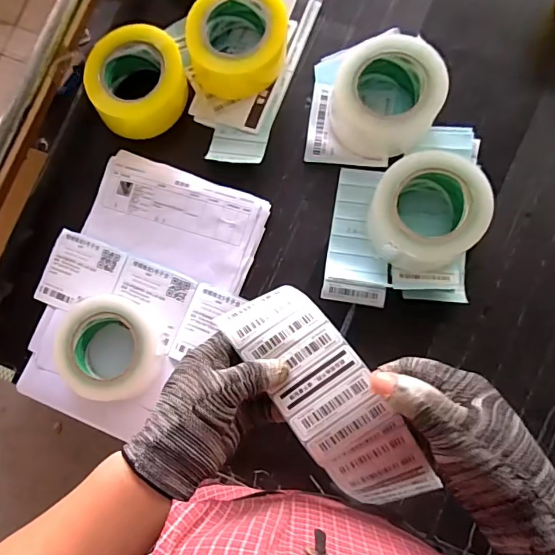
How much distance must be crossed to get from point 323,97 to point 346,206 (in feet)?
0.474

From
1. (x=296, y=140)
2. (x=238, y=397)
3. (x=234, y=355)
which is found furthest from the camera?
(x=296, y=140)

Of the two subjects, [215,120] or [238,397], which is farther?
[215,120]

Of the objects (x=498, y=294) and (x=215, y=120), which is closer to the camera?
(x=498, y=294)

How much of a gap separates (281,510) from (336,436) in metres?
0.068

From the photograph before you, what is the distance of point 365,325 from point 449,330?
0.319 feet

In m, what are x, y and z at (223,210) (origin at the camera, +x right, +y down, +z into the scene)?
(-0.072, -0.079, 0.584)

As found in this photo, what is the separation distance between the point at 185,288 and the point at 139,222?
0.108 metres

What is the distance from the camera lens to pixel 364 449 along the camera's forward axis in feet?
1.143

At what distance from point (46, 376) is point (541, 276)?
0.611m

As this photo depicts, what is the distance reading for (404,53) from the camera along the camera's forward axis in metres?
0.588

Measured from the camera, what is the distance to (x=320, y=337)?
349mm

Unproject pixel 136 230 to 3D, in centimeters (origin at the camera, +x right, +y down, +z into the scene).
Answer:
(-18.4, -5.8, 58.1)

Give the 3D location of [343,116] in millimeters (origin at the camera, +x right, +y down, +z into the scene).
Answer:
(72, -184, 600)

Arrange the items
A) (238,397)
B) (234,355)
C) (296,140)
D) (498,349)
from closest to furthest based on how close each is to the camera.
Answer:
1. (238,397)
2. (234,355)
3. (498,349)
4. (296,140)

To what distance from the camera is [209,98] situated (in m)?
0.639

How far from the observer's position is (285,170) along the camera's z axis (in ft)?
1.998

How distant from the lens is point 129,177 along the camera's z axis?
595mm

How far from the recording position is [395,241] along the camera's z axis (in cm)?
53.8

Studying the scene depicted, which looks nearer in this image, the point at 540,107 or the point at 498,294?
the point at 498,294

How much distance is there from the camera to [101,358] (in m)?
0.544

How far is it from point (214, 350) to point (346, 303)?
24.8 centimetres

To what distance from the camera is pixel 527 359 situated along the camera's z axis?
0.554 meters
